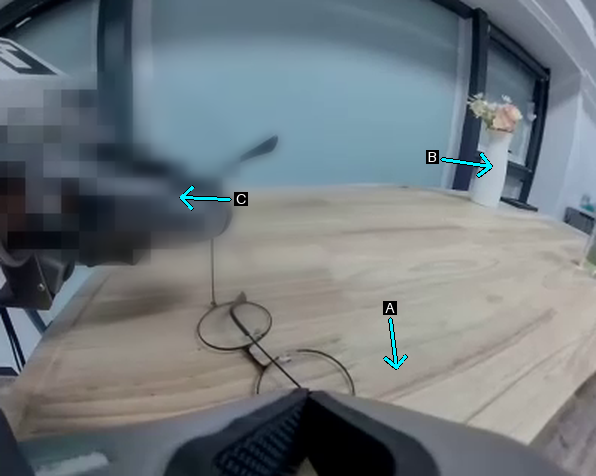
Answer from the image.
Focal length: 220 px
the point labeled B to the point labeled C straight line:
81.4 centimeters
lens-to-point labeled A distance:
11.9 centimeters
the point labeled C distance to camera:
11.3 centimeters
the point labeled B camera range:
56.7 centimeters
